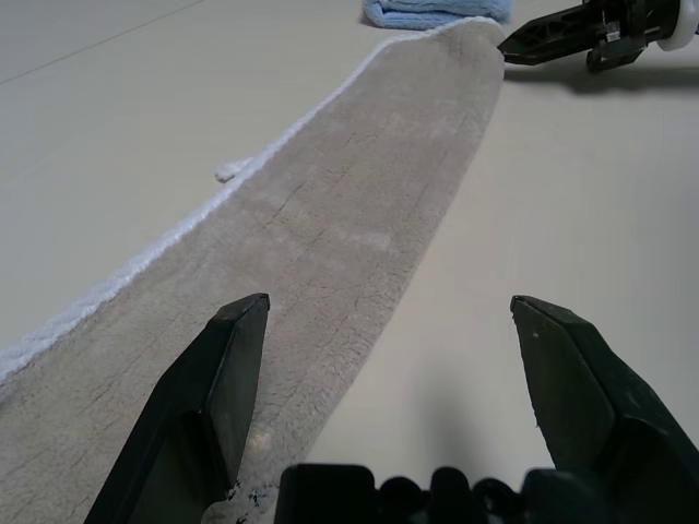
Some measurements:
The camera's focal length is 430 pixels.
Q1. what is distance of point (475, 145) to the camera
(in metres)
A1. It's roughly 0.295 m from the lens.

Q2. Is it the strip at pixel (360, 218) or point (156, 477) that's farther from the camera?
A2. The strip at pixel (360, 218).

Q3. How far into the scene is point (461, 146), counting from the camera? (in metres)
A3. Roughly 0.293 m from the viewpoint.

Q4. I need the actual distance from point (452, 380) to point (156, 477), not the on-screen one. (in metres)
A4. 0.136 m

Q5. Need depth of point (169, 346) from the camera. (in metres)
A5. Approximately 0.189 m.

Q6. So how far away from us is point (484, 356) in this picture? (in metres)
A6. Looks like 0.188 m.

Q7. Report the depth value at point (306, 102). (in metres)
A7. Depth: 0.341 m.

